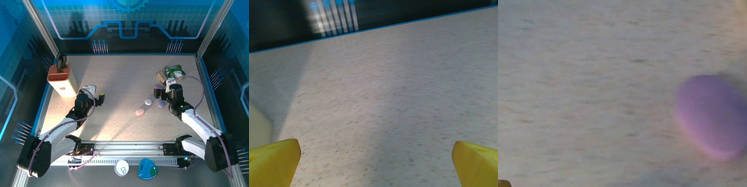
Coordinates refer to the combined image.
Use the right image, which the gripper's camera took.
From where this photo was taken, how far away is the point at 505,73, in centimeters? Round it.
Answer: 31 centimeters.
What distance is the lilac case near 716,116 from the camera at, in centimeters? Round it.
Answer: 23 centimeters.
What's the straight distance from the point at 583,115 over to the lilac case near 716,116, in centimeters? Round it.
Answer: 10 centimeters.
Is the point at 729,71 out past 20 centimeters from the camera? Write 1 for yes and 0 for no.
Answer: 1
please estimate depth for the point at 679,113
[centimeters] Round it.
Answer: 24 centimeters.
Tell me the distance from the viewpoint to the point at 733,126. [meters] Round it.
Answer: 0.22 meters.
